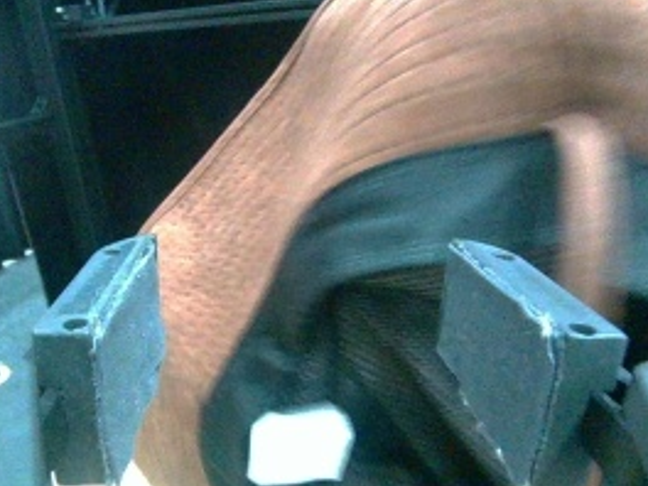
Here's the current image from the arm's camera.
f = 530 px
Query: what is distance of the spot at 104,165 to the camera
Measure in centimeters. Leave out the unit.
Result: 141
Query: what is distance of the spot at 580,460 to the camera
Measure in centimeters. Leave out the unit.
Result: 8
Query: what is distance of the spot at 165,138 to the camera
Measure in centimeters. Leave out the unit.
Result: 133
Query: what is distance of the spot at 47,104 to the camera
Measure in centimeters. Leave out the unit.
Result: 126
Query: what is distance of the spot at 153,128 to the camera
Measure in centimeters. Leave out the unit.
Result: 133
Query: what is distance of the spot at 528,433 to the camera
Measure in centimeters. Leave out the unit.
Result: 8
